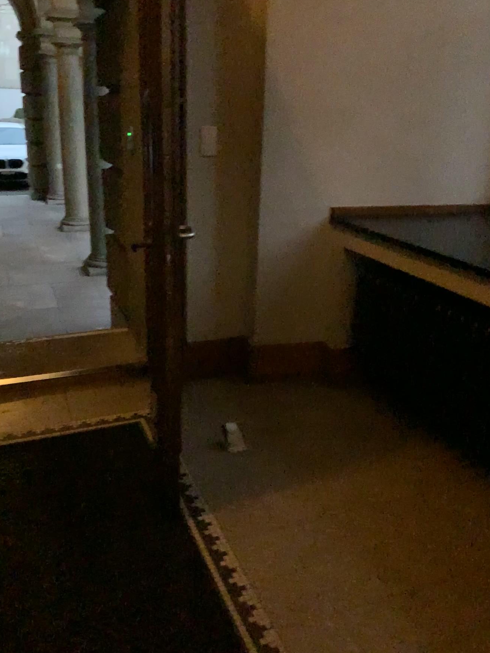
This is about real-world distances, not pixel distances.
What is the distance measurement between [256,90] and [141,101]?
1.33 metres

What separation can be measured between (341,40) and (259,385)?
1763 mm

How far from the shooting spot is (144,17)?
1667 mm

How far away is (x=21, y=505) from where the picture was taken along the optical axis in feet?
7.23

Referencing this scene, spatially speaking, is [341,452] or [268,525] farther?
[341,452]

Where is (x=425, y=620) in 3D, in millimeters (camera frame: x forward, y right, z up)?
(1781, 531, -867)

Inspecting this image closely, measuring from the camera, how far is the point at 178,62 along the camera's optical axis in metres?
1.69

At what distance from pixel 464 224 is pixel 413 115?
2.20 ft

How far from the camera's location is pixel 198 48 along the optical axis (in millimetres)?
2702

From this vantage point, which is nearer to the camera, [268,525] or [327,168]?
[268,525]

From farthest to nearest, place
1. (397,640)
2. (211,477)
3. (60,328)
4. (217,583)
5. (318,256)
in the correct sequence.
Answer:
(60,328), (318,256), (211,477), (217,583), (397,640)

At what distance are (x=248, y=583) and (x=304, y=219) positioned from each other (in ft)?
5.91

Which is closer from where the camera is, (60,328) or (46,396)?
(46,396)

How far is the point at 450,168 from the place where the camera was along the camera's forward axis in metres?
3.12

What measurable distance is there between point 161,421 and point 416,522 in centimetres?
100

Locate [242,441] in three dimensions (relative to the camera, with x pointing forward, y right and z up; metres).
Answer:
(2.69, -0.01, -0.52)

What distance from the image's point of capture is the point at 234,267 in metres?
3.17

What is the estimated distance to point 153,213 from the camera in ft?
5.88

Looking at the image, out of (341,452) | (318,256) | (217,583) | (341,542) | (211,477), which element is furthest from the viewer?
(318,256)

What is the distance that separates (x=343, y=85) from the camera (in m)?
2.83

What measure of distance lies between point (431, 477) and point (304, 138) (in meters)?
1.66

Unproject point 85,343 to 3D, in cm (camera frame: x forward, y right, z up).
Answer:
(356, -96, -10)

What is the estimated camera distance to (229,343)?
3.31 m
